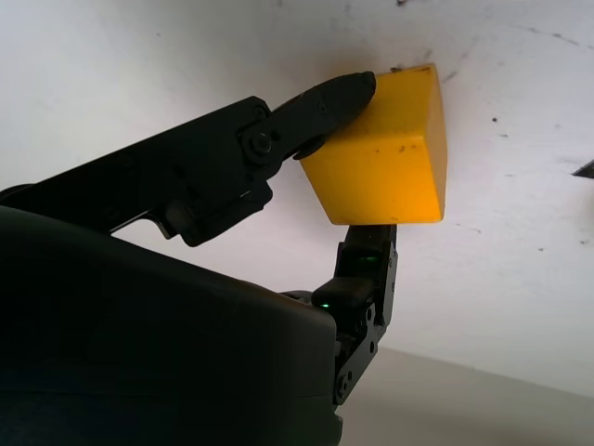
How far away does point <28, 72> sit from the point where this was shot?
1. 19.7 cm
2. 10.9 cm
1
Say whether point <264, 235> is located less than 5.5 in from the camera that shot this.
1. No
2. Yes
1
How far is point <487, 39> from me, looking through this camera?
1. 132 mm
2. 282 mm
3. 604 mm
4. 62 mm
1
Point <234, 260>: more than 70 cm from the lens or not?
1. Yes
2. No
2
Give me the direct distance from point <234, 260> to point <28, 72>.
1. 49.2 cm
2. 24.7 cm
2
